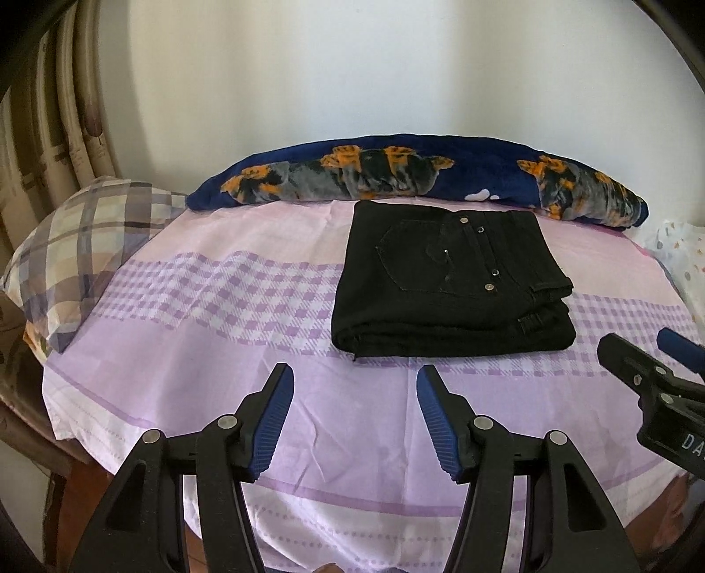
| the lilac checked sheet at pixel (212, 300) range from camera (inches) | 11.7 |
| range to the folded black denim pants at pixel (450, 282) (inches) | 10.9 |
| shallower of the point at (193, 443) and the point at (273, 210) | point at (193, 443) |
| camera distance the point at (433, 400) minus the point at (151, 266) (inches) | -10.9 |
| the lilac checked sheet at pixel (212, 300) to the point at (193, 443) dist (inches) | 10.4 |
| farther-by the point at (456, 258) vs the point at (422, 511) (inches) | 5.8 |
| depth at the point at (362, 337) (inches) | 9.5 |
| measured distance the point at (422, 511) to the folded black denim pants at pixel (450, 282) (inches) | 8.7 |
